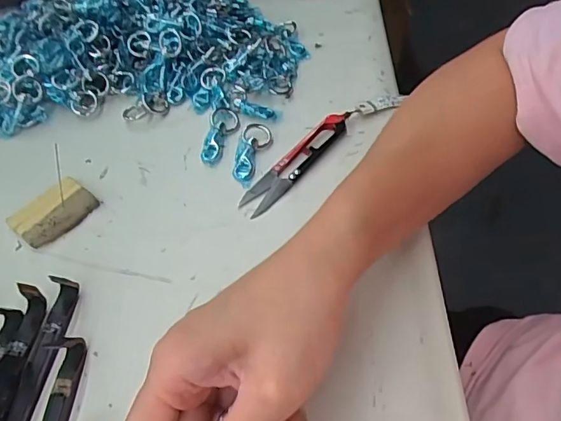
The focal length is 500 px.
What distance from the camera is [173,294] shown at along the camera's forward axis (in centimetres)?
30.9

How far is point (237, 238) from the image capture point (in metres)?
0.330

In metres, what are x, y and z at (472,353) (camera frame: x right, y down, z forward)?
(0.162, 0.121, 0.416)

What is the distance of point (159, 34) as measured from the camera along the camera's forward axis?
43.7 centimetres

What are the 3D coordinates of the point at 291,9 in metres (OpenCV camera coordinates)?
(0.011, -0.196, 0.483)

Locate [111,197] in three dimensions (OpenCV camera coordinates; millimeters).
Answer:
(-123, -10, 362)

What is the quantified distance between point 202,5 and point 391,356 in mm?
353

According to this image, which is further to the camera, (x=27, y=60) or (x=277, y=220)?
(x=27, y=60)

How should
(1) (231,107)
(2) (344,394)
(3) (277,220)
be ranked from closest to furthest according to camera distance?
(2) (344,394)
(3) (277,220)
(1) (231,107)

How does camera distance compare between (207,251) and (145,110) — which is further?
(145,110)

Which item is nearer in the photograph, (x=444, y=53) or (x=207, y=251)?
(x=207, y=251)

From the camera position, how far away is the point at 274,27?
0.458 meters

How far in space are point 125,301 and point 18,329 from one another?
6.3 centimetres

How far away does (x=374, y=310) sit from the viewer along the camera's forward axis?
285 mm

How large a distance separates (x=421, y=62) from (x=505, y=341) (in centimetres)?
127.5

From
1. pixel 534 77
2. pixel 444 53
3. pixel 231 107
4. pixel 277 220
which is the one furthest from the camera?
pixel 444 53

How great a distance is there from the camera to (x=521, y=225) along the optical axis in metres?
0.422

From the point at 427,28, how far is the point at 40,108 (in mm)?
1224

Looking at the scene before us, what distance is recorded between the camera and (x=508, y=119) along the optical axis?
0.311 m

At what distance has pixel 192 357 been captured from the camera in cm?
20.5

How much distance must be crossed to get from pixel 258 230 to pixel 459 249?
0.210 meters

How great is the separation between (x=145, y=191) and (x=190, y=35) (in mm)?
157

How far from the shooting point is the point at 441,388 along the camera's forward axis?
0.255 m
